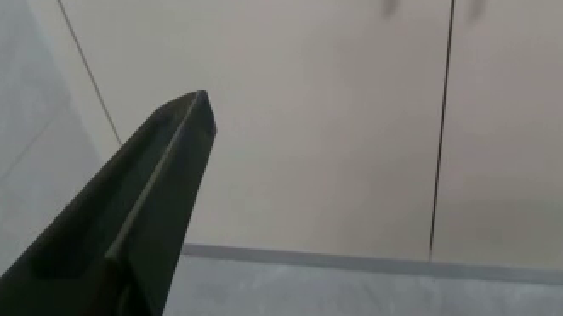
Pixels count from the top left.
Point <446, 243> is farther from the camera than point <400, 62> by 0.198 m.
The distance of point <446, 243> from the cabinet doors near <346, 73> is about 0.308 m.
The Euclidean distance from point <400, 62> to point <349, 157> measures 0.153 m.
The camera is separated from the cabinet doors near <346, 73> by 0.564 m.
From the lens, point <359, 247> is about 0.774 m away.
